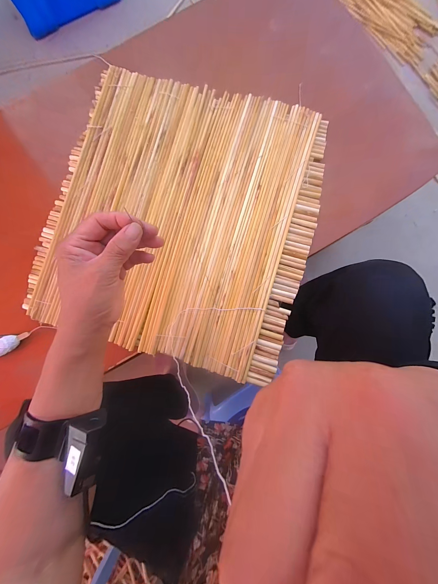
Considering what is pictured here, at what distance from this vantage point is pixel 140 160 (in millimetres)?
432

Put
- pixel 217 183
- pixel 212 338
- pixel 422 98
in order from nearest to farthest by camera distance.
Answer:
pixel 212 338 < pixel 217 183 < pixel 422 98

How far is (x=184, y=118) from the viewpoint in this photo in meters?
0.435

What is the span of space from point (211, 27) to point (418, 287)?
25.42 inches

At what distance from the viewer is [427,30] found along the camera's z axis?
0.860 metres

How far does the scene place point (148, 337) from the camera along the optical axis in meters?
0.384

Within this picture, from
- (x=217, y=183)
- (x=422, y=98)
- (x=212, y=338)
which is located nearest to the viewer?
(x=212, y=338)

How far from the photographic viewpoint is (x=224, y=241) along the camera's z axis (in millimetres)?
400

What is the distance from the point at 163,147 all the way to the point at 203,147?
7.9cm

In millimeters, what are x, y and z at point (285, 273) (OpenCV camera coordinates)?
(116, -33, 391)

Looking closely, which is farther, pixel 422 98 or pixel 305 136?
pixel 422 98

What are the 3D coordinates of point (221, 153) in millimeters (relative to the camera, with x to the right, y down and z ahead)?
(5, -258, 418)

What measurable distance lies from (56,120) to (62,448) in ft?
2.157

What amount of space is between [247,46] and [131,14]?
38.45 inches

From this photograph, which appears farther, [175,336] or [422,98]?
[422,98]

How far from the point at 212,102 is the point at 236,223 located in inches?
9.75

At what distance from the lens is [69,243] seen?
0.714ft

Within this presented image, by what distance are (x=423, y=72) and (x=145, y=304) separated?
52.23 inches

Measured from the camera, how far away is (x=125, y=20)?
988 mm

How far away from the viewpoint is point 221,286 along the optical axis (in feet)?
1.271

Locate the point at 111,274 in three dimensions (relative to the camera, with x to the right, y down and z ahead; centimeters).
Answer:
(-10.5, -1.7, 21.9)

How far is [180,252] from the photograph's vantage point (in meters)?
0.403
